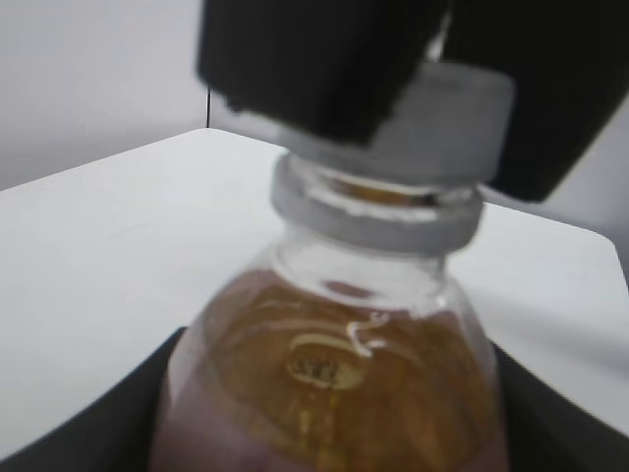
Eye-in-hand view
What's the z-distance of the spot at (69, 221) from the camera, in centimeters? around 37.6 centimeters
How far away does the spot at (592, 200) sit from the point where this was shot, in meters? around 0.523 meters
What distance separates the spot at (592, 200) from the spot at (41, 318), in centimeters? around 52.1 centimeters
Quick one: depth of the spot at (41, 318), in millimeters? around 283 millimeters
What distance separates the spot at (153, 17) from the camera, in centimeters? around 55.3 centimeters
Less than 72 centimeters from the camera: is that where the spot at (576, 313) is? yep
